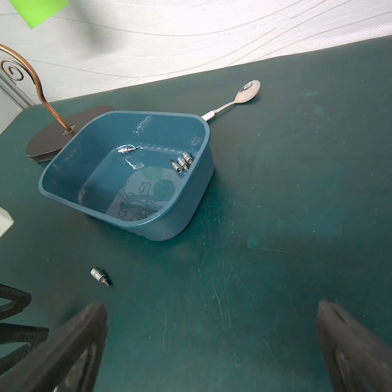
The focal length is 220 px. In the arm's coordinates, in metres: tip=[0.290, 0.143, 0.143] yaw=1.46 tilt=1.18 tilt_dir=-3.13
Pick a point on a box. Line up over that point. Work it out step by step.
Box: pixel (185, 206)
Where the gripper would land: (246, 356)
Offset right in the image: about -0.052 m
Offset up in the image: about 0.135 m
Image right, in the arm's axes = (cos(yaw), sin(yaw)) = (cos(1.46), sin(1.46)) = (0.111, 0.994)
Image up, in the arm's axes = (-sin(yaw), cos(yaw)) = (-0.994, 0.111)
Move = offset right * image right + offset up * image up = -0.052 * (0.111, 0.994) + 0.135 * (-0.994, 0.111) = (-0.140, -0.037) m
New position = tip + move = (0.290, 0.143) + (-0.140, -0.037) = (0.150, 0.106) m
Length of the move = sqrt((-0.140)^2 + (-0.037)^2) = 0.145 m
Lined up already (within 0.02 m)? 0.145 >= 0.02, so no
